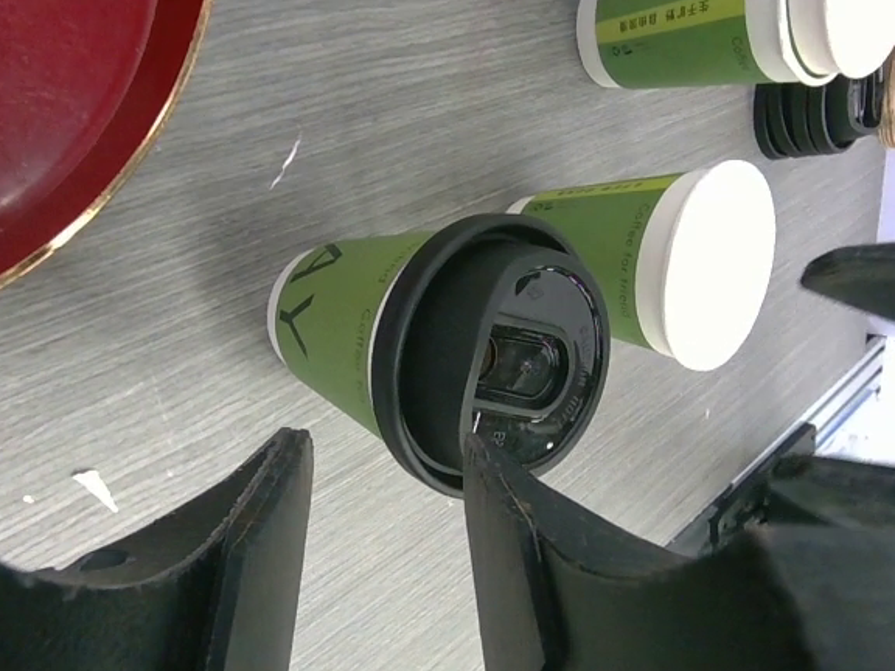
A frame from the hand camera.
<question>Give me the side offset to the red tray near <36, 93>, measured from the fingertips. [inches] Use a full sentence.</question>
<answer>The off-center distance of the red tray near <36, 93> from the gripper centerline is 4.3 in left.</answer>
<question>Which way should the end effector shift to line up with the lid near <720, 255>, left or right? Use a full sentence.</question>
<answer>With the gripper as reference, the lid near <720, 255> sits to the right.</answer>
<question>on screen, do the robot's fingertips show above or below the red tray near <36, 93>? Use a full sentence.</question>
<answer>The robot's fingertips appear below the red tray near <36, 93> in the shot.</answer>
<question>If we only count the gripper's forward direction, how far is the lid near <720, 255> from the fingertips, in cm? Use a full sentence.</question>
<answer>Along the gripper's pointing direction, the lid near <720, 255> lies ahead of the fingertips by 11.4 cm.</answer>
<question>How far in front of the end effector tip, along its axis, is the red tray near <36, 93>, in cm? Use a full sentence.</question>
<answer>Only counting the approach direction, the red tray near <36, 93> is forward of the fingertip plane by 10.7 cm.</answer>
